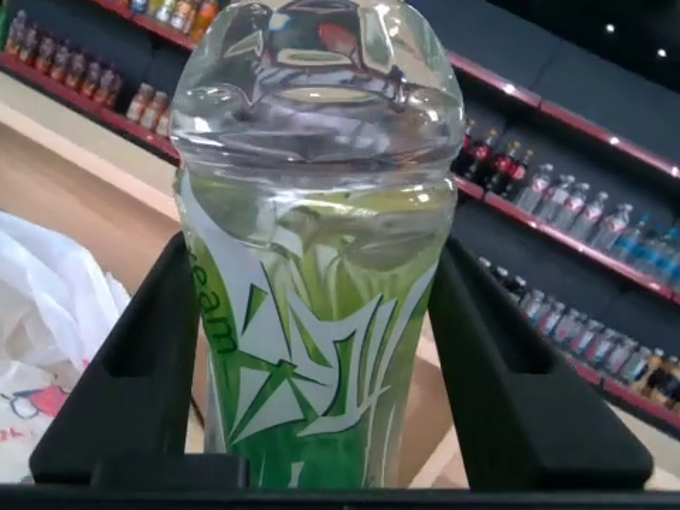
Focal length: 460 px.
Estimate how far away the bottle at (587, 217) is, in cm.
188.3
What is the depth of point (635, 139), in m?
1.96
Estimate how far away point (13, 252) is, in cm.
39.7
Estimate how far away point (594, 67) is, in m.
2.00
